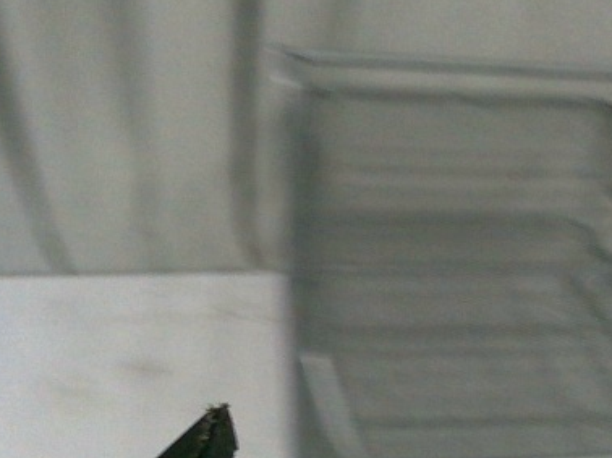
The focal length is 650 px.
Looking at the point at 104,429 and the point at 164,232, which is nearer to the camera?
the point at 104,429

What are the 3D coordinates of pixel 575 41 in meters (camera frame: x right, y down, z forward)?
(0.210, -0.146, 0.496)

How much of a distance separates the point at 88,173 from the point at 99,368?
0.513ft

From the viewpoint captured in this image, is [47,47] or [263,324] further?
[263,324]

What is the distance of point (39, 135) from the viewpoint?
51.2 centimetres

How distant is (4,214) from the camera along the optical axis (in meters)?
0.558

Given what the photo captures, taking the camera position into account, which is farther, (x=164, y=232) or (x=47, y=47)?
(x=164, y=232)

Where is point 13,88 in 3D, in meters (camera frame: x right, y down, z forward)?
(-0.207, -0.099, 0.486)

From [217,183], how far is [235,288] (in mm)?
90

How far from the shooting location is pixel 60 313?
0.530 metres

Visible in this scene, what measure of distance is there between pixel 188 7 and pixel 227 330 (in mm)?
242

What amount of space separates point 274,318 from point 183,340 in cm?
7.5

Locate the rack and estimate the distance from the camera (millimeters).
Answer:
[525,368], 488 millimeters

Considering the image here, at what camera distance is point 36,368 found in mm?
486

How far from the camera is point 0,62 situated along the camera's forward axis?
47.3 cm

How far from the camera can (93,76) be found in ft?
1.589

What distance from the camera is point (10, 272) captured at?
56.5 centimetres

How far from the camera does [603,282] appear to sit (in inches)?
21.74
